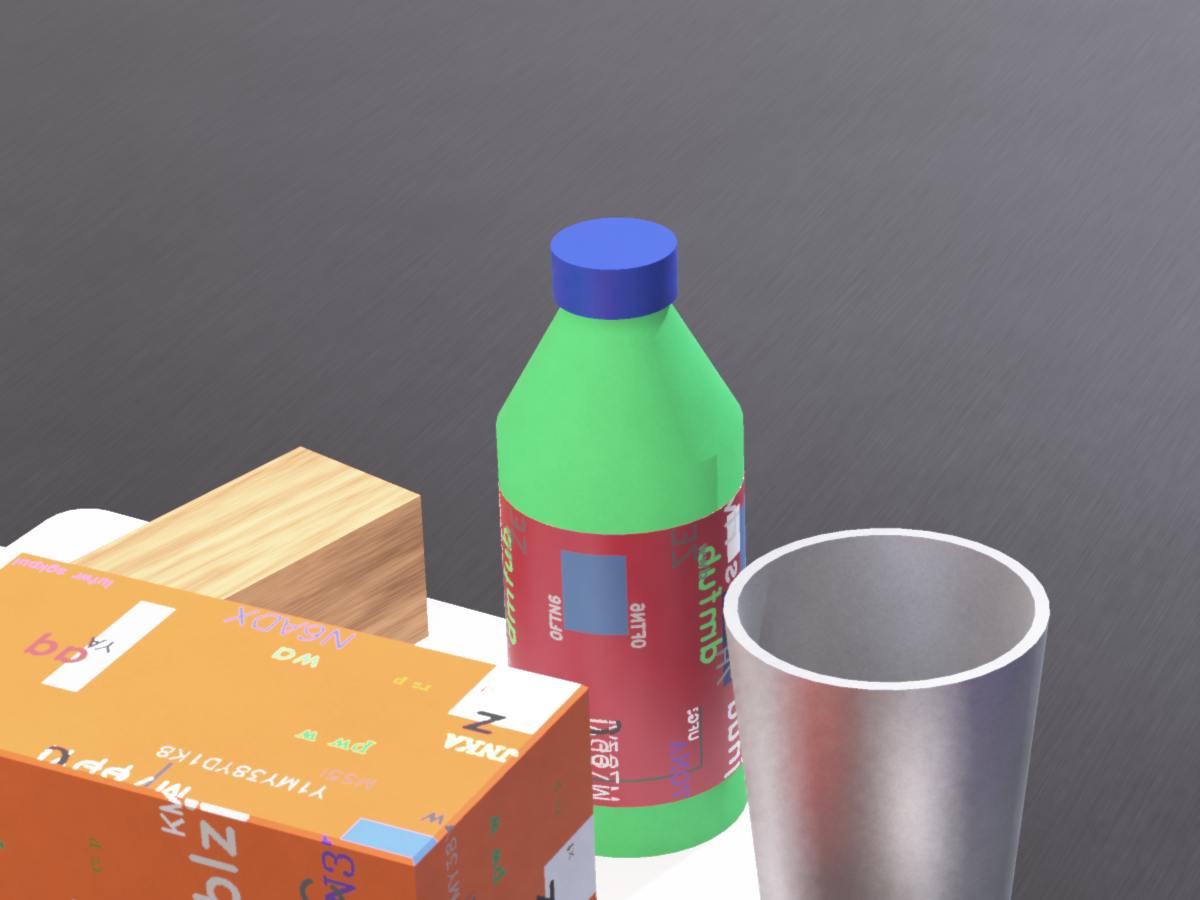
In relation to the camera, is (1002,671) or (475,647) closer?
(1002,671)

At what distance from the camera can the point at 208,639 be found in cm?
64.7

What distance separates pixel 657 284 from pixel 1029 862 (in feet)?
0.574

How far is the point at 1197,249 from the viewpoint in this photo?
4.086 feet

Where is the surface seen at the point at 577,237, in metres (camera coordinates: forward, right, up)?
(0.889, -0.005, 0.051)

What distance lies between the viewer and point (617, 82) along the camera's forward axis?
1396mm

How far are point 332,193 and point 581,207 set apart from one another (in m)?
0.090

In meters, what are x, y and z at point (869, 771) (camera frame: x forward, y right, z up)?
(0.791, 0.057, -0.068)

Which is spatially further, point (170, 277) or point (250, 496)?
point (170, 277)

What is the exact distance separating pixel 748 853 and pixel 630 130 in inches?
18.78

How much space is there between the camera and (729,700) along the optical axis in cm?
92.4

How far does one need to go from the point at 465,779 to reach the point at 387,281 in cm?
65.0

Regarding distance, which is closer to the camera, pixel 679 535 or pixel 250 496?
pixel 679 535

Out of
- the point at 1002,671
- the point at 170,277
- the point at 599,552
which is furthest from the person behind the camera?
the point at 170,277

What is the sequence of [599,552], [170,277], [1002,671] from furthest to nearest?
[170,277], [599,552], [1002,671]

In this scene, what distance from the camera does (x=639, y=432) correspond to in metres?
0.881

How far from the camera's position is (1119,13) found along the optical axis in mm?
1443

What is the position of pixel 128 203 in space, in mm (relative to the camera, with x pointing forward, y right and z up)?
(1309, -165, 87)

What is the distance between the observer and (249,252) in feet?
4.159

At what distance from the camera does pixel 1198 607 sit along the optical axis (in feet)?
3.390

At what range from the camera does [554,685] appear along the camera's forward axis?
0.629 metres

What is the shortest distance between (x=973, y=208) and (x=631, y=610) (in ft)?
1.382

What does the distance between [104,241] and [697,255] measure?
0.205 metres
